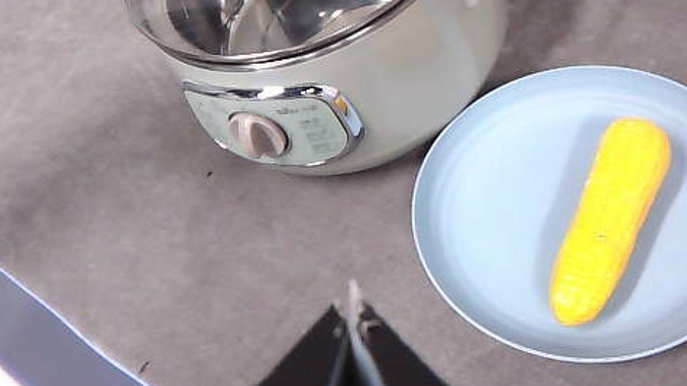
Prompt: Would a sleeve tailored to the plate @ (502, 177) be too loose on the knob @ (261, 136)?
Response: yes

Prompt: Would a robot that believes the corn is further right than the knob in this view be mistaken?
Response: no

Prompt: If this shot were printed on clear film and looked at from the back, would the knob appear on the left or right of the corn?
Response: right

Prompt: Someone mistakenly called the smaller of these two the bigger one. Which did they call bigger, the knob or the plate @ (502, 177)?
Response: the knob

